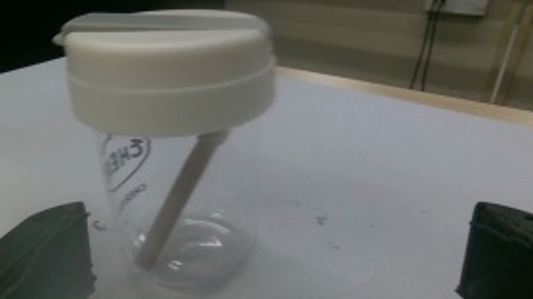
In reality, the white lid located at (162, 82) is 34mm wide.
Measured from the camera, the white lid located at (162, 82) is 132mm away.
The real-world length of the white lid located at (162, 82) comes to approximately 74mm.
